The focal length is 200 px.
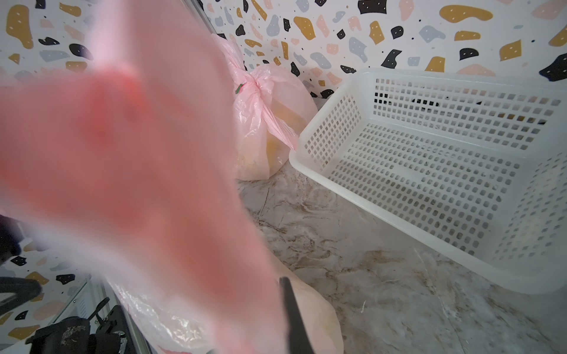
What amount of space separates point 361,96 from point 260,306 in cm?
46.4

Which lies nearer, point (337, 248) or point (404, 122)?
point (337, 248)

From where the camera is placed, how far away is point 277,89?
16.22 inches

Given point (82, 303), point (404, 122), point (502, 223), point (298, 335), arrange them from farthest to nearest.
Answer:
1. point (82, 303)
2. point (404, 122)
3. point (502, 223)
4. point (298, 335)

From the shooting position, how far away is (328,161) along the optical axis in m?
0.441

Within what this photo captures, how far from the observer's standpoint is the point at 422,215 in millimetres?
327

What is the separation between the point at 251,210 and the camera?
0.487m

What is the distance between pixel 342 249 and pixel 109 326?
0.557 meters

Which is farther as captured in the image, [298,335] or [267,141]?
[267,141]

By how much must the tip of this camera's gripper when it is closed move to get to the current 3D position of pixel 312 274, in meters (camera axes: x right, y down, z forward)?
(0.060, 0.115, 0.262)

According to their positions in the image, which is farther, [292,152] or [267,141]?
[267,141]

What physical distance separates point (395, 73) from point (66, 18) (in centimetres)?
73.6

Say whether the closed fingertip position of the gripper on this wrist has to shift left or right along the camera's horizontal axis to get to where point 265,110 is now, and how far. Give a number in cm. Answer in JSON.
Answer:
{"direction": "left", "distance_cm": 2.8}

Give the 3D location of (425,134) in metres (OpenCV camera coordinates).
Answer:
(0.292, -0.077, 0.395)

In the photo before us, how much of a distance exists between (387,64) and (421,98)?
4.38 inches

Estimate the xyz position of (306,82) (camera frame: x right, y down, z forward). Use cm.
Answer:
(8.3, -26.5, 60.2)

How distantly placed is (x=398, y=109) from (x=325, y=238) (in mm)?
291

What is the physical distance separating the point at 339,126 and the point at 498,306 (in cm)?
34.7

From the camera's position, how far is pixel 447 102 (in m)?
0.343

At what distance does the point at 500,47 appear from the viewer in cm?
30.8

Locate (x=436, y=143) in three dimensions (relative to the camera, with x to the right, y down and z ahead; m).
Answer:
(0.301, -0.057, 0.378)

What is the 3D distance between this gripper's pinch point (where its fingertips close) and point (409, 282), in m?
0.297

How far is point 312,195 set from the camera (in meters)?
0.439

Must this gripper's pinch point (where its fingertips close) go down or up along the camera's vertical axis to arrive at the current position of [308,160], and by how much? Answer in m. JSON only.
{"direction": "up", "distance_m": 0.079}

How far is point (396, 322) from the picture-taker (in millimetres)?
280

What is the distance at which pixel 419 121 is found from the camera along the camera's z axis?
0.395 meters

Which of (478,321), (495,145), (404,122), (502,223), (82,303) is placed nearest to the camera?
(478,321)
